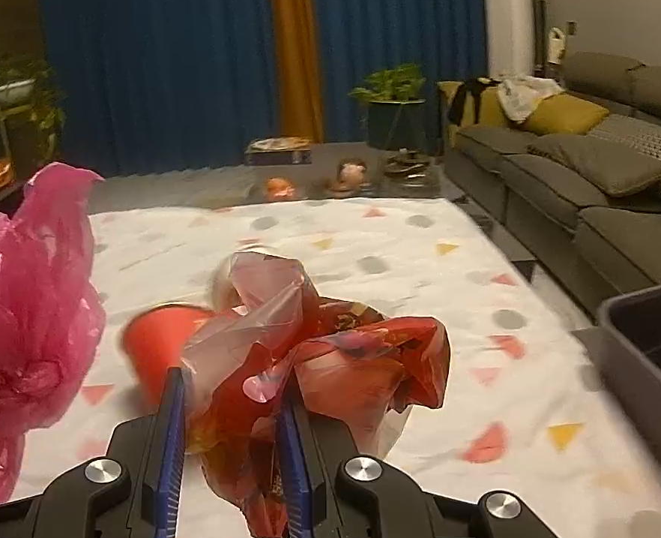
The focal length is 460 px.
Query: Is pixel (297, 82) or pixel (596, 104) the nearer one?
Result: pixel (596, 104)
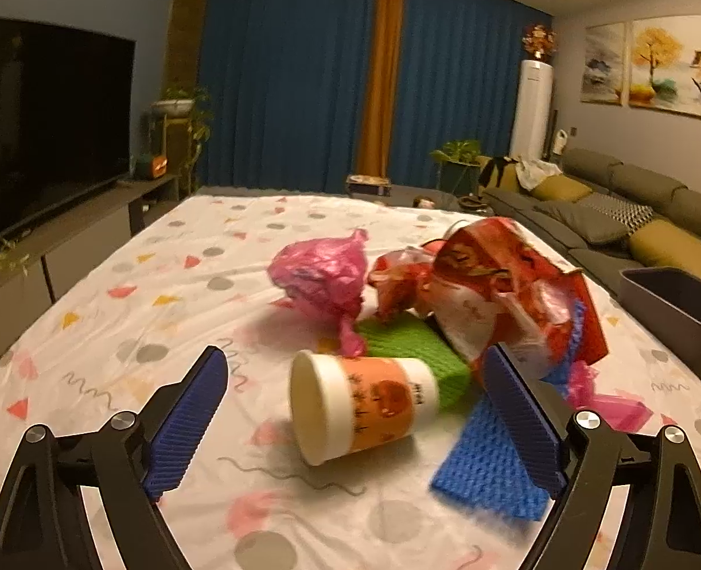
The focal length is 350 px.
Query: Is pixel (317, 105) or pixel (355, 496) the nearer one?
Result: pixel (355, 496)
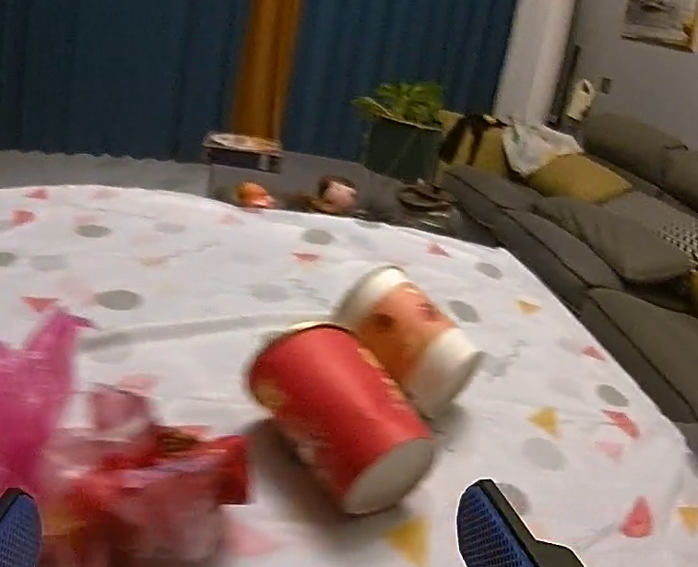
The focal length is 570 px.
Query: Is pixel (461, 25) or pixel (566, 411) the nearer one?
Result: pixel (566, 411)
